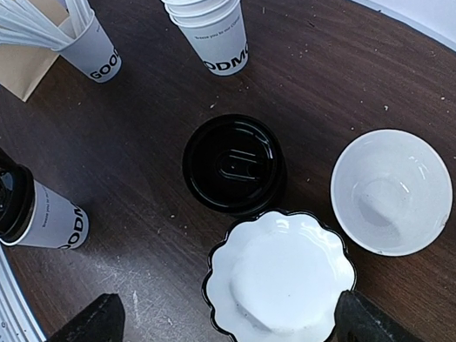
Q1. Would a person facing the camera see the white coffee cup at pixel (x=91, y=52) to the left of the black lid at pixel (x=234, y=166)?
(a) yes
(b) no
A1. (b) no

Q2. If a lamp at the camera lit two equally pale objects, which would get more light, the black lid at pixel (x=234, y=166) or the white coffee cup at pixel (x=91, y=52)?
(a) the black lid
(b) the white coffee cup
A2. (a) the black lid

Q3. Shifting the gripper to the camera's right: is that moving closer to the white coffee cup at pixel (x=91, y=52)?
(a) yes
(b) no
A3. (b) no

